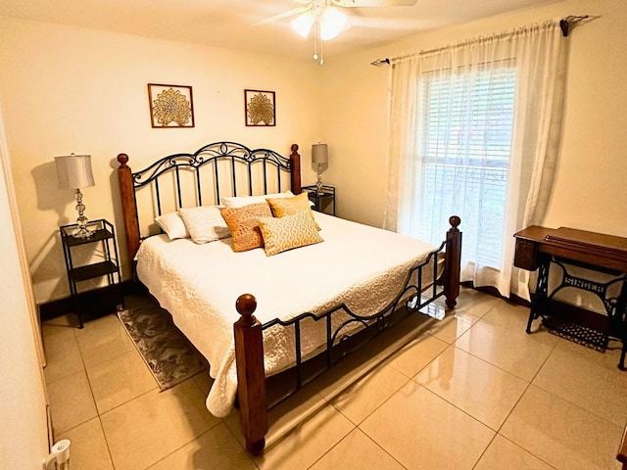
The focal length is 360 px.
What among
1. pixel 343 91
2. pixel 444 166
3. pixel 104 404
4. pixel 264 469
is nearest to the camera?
pixel 264 469

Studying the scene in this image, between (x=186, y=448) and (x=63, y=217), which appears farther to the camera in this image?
(x=63, y=217)

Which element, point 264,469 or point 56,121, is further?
point 56,121

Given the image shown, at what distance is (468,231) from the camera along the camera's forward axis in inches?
132

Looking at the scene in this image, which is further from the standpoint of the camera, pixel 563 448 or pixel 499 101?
pixel 499 101

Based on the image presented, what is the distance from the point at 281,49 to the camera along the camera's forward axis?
368 centimetres

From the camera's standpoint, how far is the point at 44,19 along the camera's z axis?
8.63 feet

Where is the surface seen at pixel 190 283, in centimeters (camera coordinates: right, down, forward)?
(-78, 31, 228)

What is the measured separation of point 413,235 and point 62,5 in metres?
3.44

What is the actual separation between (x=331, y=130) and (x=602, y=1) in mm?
2704

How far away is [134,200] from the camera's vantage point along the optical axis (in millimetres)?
3197

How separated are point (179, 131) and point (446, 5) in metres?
2.49

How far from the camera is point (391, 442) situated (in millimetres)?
1847

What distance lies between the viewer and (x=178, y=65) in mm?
3318

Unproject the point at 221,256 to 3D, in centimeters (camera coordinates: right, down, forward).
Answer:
(-69, 16, 269)

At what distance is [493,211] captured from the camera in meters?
3.16

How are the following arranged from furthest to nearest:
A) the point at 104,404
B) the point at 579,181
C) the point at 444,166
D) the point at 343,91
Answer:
the point at 343,91 > the point at 444,166 > the point at 579,181 > the point at 104,404

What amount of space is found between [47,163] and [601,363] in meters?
4.30

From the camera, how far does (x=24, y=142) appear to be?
2.72 metres

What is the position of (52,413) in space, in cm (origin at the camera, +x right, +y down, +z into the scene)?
(-148, 101, 203)

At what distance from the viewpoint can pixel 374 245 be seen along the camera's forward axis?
2.88 m

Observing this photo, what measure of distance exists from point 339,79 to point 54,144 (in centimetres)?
295

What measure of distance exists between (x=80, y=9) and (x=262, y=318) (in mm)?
2475
